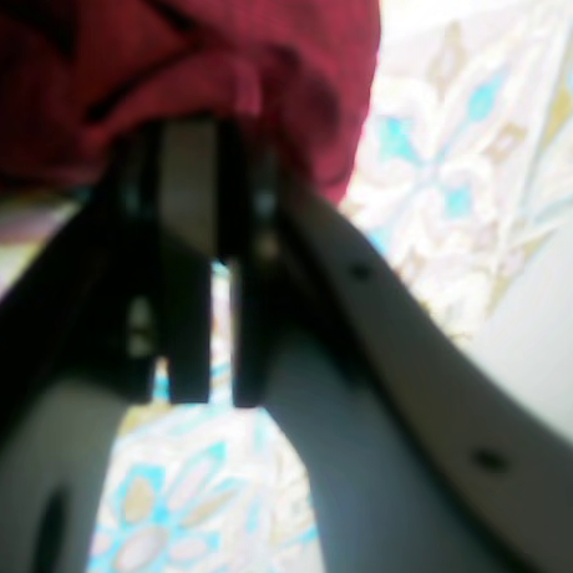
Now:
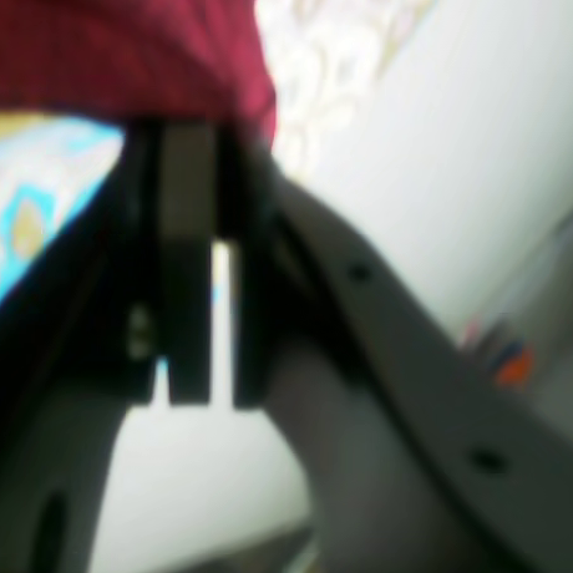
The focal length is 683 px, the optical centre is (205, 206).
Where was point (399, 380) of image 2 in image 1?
on the gripper
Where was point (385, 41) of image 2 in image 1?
[495, 280]
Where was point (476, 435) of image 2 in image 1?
on the gripper
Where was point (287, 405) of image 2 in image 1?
on the gripper
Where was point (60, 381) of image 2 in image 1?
on the gripper
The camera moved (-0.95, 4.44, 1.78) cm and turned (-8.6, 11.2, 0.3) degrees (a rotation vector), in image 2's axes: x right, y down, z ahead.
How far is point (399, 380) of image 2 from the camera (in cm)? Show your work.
In image 1: it moves with the camera, so can't triangulate
Estimated depth ≈ 6.5 cm
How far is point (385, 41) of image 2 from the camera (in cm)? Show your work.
In image 1: (495, 280)
Lens distortion: small
Without the rotation = (495, 280) rotated by (8.6, -11.2, -0.3) degrees = (347, 174)
Disparity in y = 174 − 41 = 133 px
Pixels from centre = 174 − 206 = -32 px
Depth = (focal length × move down − pixels from centre × move ahead) ÷ disparity = (683 × 4.44 − (-32) × 1.78) ÷ 133 = (3032.52 − (-56.96)) ÷ 133 = 3089.48 ÷ 133 = 23.2 cm
